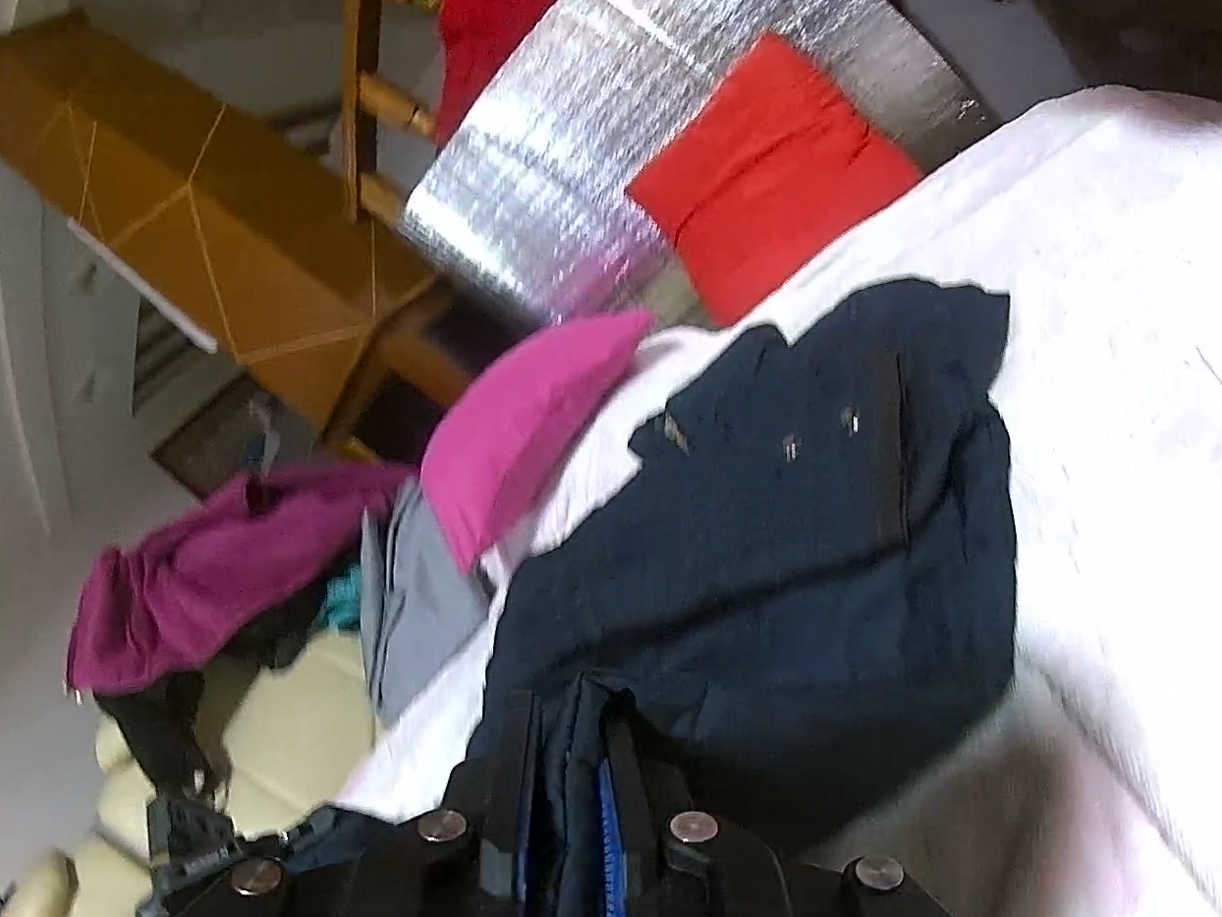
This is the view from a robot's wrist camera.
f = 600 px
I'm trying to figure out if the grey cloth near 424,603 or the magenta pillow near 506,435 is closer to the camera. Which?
the magenta pillow

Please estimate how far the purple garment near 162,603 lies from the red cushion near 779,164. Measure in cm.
116.0 centimetres

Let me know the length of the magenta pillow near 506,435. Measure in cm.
33.8 centimetres

